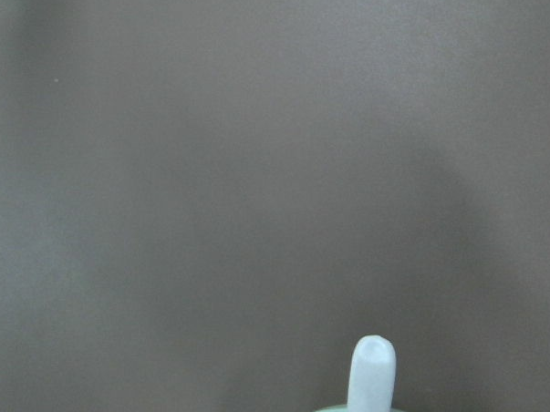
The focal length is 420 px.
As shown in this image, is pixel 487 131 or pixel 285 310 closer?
pixel 487 131

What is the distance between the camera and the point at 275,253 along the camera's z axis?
25.6 centimetres

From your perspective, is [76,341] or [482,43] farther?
[76,341]

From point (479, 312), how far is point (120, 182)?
0.791 ft

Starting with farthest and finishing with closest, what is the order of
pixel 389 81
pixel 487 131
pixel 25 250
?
pixel 25 250 > pixel 389 81 > pixel 487 131

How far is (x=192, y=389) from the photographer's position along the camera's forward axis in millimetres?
263

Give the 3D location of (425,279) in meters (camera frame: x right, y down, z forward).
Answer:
(0.080, 0.039, 0.226)

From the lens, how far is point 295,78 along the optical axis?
265mm

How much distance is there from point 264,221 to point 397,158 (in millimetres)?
86

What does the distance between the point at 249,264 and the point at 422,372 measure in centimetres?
11.3

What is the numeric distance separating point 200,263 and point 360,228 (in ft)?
0.344

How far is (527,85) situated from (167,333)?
0.836 ft

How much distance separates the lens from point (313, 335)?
0.242 metres

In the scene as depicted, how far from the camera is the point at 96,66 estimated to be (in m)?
0.322

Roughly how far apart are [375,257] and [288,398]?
96mm

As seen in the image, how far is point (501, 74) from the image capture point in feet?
0.741

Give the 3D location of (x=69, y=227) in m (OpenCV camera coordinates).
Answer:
(-0.152, 0.016, 0.311)

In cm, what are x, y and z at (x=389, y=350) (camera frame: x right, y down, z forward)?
(5.5, 6.9, 20.2)

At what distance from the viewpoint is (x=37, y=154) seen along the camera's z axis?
331 millimetres

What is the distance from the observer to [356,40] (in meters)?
0.255

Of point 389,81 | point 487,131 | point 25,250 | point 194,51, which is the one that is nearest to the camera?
point 487,131

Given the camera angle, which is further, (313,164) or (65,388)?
(65,388)

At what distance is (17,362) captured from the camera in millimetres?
312
